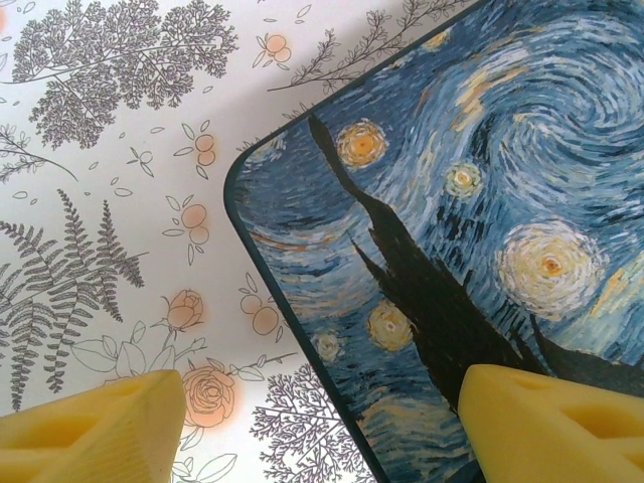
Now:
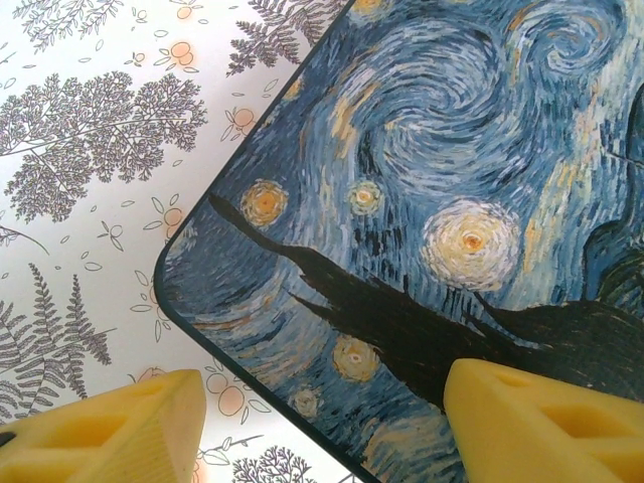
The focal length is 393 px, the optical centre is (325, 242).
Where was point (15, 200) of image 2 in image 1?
[41, 127]
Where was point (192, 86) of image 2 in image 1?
[222, 11]
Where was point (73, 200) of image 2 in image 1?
[101, 127]
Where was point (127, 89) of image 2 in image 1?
[153, 14]
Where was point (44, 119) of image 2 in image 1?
[67, 44]
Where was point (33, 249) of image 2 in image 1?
[61, 175]
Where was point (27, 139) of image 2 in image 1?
[50, 65]
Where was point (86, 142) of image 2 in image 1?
[112, 68]
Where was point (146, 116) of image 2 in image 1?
[174, 42]
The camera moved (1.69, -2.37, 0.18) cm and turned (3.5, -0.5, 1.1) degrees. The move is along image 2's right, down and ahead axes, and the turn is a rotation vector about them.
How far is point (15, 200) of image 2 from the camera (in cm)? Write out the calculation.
In image 1: (41, 127)
Lens distortion: small
With the camera's turn undone = (41, 127) rotated by (-3.5, 0.5, -1.1) degrees = (49, 159)
Disparity in y = 159 - 200 = -41 px
Pixels from centre = 159 - 242 = -83 px
Depth = (focal length * move down - pixels from centre * move ahead) / disparity = (393 * (-2.37) - (-83) * 0.18) / (-41) = (-931.41 - (-14.94)) / (-41) = -916.47 / (-41) = 22.4 cm
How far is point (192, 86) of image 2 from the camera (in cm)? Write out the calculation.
In image 1: (222, 11)
Lens distortion: small
With the camera's turn undone = (222, 11) rotated by (-3.5, 0.5, -1.1) degrees = (225, 45)
Disparity in y = 45 - 86 = -41 px
Pixels from centre = 45 - 242 = -197 px
Depth = (focal length * move down - pixels from centre * move ahead) / disparity = (393 * (-2.37) - (-197) * 0.18) / (-41) = (-931.41 - (-35.46)) / (-41) = -895.95 / (-41) = 21.9 cm
